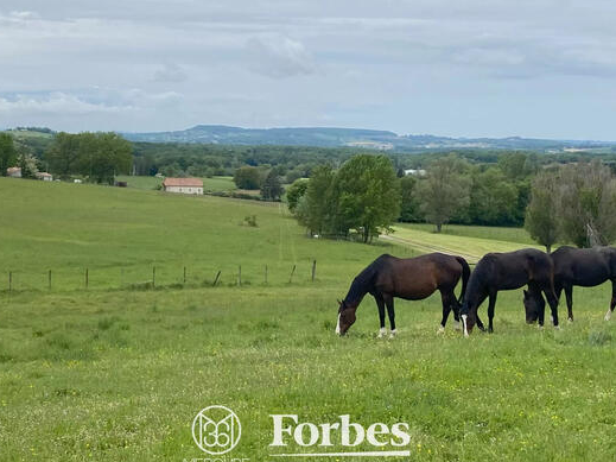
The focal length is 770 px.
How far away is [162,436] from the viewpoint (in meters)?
10.3

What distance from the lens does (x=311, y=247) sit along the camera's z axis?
65690 millimetres

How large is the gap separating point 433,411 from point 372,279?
8401mm

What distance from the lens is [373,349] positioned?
15912 mm

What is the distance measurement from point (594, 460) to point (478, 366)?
4122 millimetres

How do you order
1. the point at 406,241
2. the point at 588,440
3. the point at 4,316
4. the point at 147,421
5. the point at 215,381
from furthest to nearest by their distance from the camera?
the point at 406,241 → the point at 4,316 → the point at 215,381 → the point at 147,421 → the point at 588,440

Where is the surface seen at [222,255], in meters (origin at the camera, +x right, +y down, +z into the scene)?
(-6.51, 1.91, 58.63)

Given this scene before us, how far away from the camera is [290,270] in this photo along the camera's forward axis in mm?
50507

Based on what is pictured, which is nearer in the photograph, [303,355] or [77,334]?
[303,355]

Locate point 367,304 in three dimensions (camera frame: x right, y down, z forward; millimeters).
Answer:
(2438, 3032, 31722)

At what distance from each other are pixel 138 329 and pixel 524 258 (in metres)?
12.1

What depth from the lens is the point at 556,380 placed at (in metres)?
12.0

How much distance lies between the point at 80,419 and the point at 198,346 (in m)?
8.32

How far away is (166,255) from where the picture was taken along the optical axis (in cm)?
5714

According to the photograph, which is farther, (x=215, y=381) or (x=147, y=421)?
(x=215, y=381)

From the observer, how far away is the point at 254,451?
9633mm

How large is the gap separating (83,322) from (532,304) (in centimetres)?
1529

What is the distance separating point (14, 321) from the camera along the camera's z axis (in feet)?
93.5

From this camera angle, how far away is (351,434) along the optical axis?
1006 cm

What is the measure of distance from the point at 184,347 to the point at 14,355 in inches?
171

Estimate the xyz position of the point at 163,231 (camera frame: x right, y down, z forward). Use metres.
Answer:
(-13.61, 0.01, 72.27)

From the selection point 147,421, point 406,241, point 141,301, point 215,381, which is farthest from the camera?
point 406,241

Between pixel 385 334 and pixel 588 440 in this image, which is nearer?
pixel 588 440
